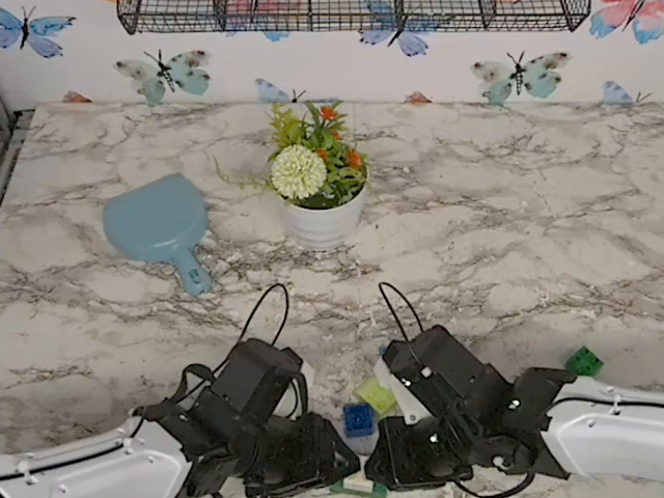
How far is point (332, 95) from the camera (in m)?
1.260
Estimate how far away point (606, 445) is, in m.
0.569
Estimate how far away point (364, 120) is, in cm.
124.0
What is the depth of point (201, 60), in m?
1.201
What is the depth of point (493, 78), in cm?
122.7
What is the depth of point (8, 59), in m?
1.182
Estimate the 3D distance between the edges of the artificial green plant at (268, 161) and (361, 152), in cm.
13.2
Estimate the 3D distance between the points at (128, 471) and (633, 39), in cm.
95.3
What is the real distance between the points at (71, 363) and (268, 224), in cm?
31.8
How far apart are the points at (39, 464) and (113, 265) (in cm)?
56.3
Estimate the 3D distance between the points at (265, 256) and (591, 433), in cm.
57.9
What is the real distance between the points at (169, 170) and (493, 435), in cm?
69.3
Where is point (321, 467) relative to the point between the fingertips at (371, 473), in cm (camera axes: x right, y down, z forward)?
-5.3, -3.9, -9.1
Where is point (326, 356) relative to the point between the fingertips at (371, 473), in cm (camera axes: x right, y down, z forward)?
-5.1, -10.0, 13.0
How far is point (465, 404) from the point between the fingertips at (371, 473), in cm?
22.3
